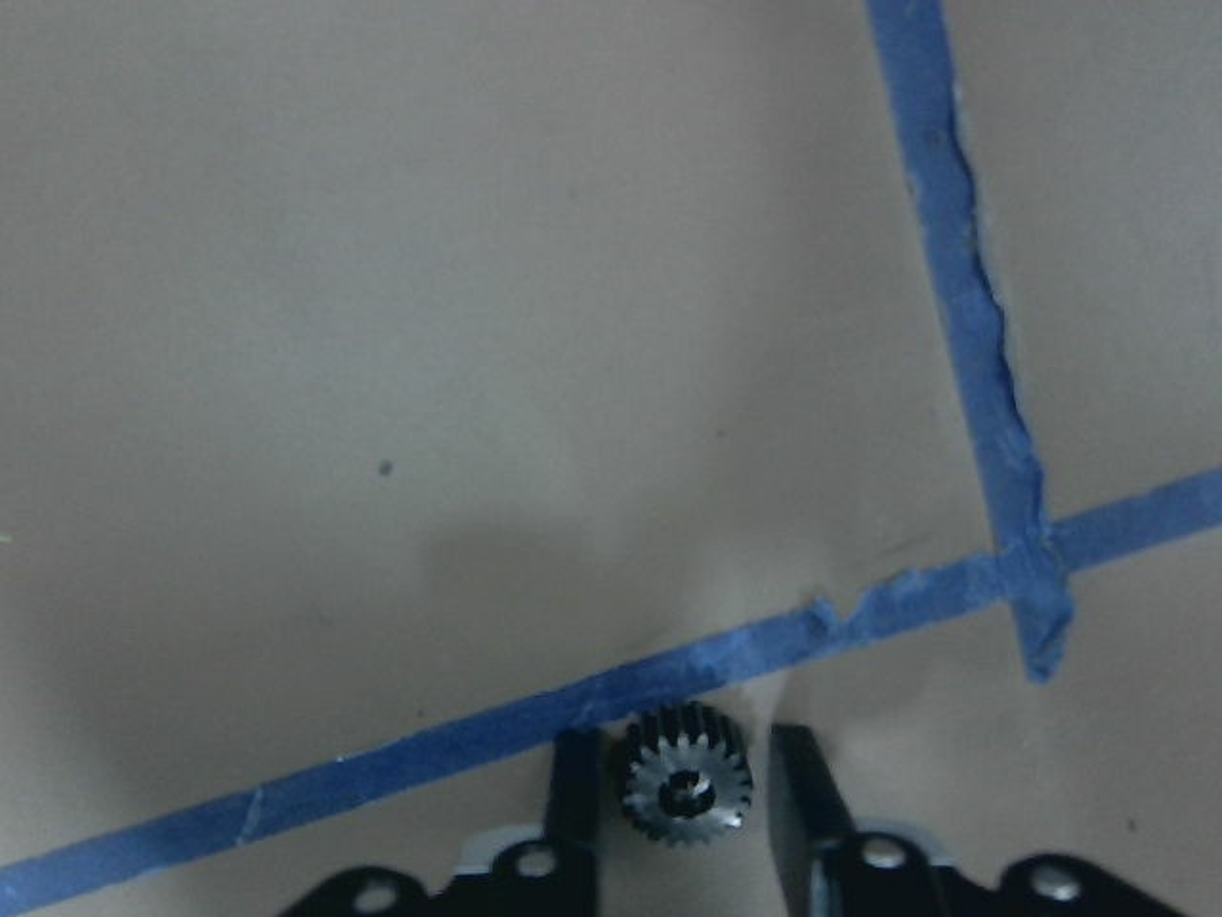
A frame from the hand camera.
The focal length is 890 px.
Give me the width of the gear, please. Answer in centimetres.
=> around 2.1 cm
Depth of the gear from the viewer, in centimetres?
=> around 14.8 cm
